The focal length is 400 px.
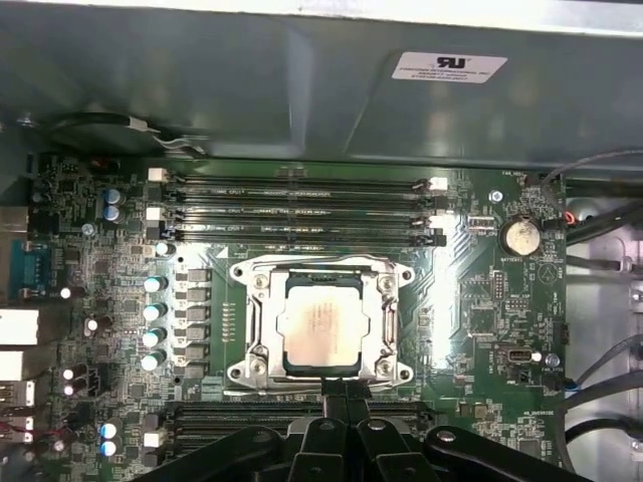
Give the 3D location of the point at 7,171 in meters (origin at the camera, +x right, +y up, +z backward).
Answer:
(-0.134, 0.032, -0.167)

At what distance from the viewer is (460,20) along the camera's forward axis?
0.097 m

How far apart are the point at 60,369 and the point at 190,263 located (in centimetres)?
9.1

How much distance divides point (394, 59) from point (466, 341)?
17.2 cm

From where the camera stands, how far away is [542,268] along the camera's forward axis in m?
0.236

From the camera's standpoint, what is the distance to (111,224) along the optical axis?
0.222m

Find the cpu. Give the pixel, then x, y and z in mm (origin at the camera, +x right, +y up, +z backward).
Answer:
[324, 329], at (1, -46, -219)

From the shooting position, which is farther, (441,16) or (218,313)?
(218,313)

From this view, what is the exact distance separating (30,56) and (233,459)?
133mm

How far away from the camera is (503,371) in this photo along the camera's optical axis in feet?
0.763

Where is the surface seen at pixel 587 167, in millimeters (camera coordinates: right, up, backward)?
(157, 46, -232)

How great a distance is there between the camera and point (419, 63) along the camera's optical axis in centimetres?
11.8

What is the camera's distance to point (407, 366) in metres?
0.229

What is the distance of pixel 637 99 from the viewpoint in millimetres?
137

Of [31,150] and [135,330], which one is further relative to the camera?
[135,330]

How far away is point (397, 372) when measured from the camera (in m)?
0.226

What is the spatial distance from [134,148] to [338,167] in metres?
0.112

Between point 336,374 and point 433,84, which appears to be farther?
point 336,374
